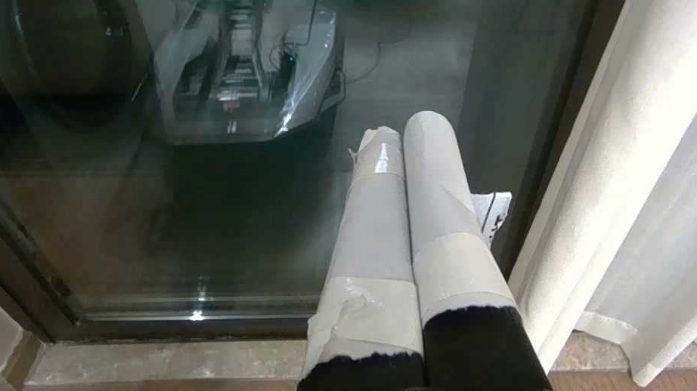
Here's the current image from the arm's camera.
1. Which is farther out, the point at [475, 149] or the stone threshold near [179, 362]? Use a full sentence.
Between the point at [475, 149] and the stone threshold near [179, 362], the more distant from the lens is the stone threshold near [179, 362].
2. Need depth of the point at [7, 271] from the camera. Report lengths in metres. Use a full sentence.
The point at [7, 271] sits 0.890 metres from the camera.
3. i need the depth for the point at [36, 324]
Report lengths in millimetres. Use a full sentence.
In camera coordinates, the point at [36, 324] has a depth of 1011 millimetres.
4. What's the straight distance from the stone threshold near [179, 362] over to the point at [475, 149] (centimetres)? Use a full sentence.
The stone threshold near [179, 362] and the point at [475, 149] sit about 73.1 centimetres from each other.
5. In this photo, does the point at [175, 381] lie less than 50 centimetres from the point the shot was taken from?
no
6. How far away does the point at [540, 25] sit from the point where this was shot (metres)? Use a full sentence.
Relative to the camera, the point at [540, 25] sits at a depth of 0.565 metres.
